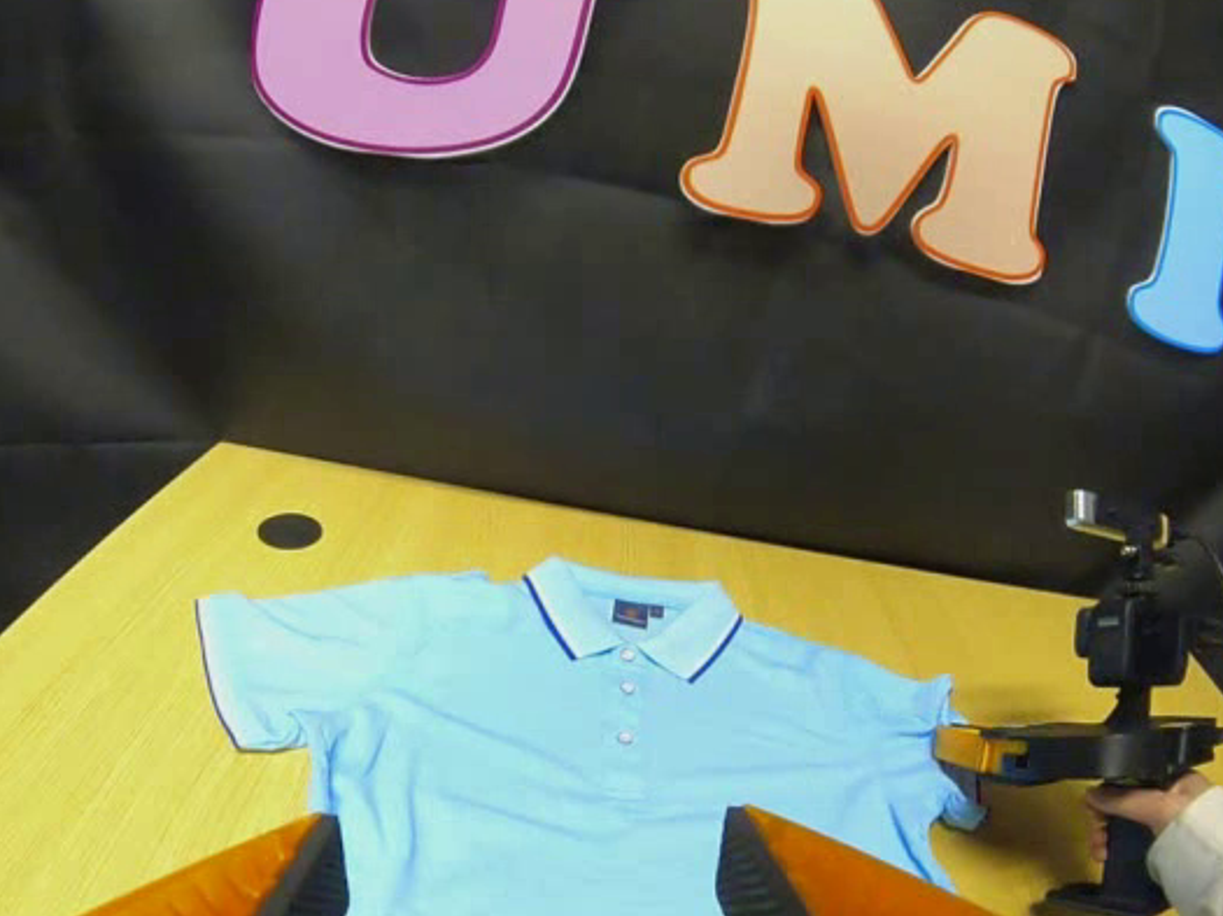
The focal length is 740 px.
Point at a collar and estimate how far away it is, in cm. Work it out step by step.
Location: (571, 590)
Endpoints: (537, 604), (732, 636)
Size in pixels = √((732 - 537)² + (636 - 604)²) = 198 px
Real size ≈ 14.1 cm
Distance from the camera = focal length × real size / size in pixels = 740 × 14.1 / 198 = 52.7 cm
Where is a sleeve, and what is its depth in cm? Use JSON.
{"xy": [301, 649], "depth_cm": 45.1}
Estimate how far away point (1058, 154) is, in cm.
44.1
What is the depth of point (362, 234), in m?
0.54
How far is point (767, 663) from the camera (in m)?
0.49
